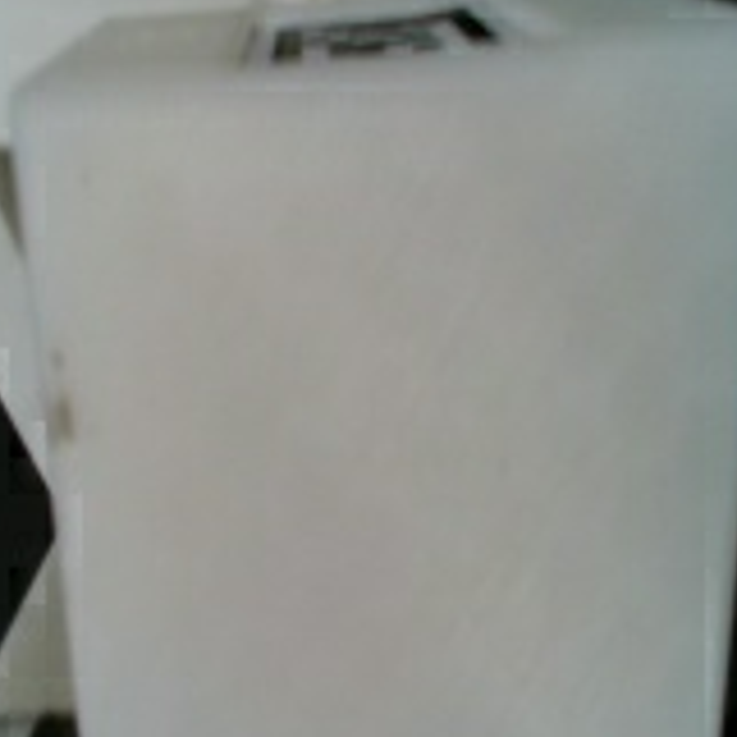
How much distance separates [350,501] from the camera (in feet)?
0.210

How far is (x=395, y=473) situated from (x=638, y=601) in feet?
0.078

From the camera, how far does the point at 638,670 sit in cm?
6.9

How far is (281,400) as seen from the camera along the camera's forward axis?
62mm

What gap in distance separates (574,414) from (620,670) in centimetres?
1.5

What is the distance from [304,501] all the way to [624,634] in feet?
0.101

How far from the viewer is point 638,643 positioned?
0.068 meters

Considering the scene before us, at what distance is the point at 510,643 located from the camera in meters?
0.067

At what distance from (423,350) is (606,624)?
0.91 inches

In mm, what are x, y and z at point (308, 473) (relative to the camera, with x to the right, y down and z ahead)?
(-5, 5, 63)

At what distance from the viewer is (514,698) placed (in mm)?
68

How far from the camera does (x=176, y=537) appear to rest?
2.51 inches

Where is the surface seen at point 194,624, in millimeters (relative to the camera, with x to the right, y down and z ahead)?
(-16, 13, 65)

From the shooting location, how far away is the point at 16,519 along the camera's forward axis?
22.7 centimetres

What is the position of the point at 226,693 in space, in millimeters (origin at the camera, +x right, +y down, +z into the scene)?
(-13, 17, 67)

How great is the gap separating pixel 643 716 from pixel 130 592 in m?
0.048

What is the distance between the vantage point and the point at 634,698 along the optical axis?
0.227 ft

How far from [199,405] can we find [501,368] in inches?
1.03
